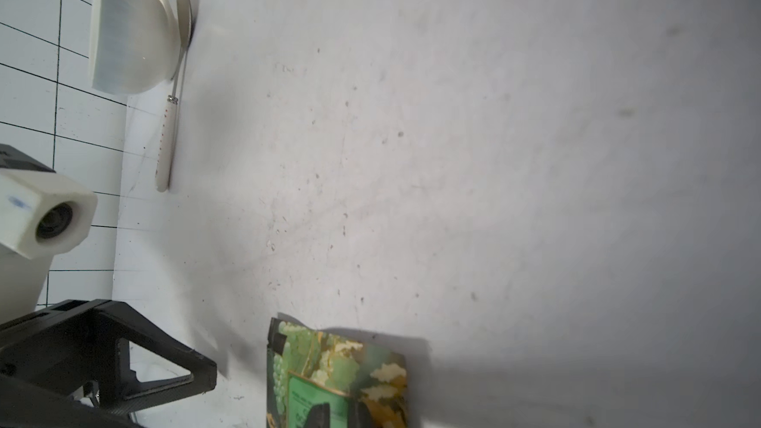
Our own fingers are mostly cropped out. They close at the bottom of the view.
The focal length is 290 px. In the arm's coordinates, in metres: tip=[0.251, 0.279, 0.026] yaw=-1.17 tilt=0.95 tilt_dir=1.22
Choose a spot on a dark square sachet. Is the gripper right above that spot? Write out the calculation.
Dark square sachet: pixel (339, 367)
Where the gripper would land: (353, 413)
Error right in the image ≈ -0.008 m
Error up in the image ≈ 0.013 m
Image right, in the arm's axes = (cos(yaw), sin(yaw)) = (cos(-1.17), sin(-1.17)) = (0.390, -0.921)
Image up, in the arm's axes = (-sin(yaw), cos(yaw)) = (0.921, 0.390)
Move = error right × image right + error up × image up = -0.008 × (0.390, -0.921) + 0.013 × (0.921, 0.390) = (0.009, 0.012) m
Goal = tip + move = (0.251, 0.279) + (0.009, 0.012) = (0.260, 0.291) m
Distance to move = √(0.009² + 0.012²) = 0.015 m
Lined up (within 0.02 m)? 0.015 < 0.02, so yes
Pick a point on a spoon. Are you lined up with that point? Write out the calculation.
Spoon: pixel (166, 143)
Where the gripper would land: (353, 413)
Error right in the image ≈ -0.241 m
Error up in the image ≈ 0.175 m
Image right, in the arm's axes = (cos(yaw), sin(yaw)) = (cos(-1.17), sin(-1.17)) = (0.390, -0.921)
Image up, in the arm's axes = (-sin(yaw), cos(yaw)) = (0.921, 0.390)
Move = error right × image right + error up × image up = -0.241 × (0.390, -0.921) + 0.175 × (0.921, 0.390) = (0.067, 0.290) m
Goal = tip + move = (0.251, 0.279) + (0.067, 0.290) = (0.318, 0.569) m
Distance to move = √(0.067² + 0.290²) = 0.298 m
Lined up (within 0.02 m)? 0.298 ≥ 0.02, so no
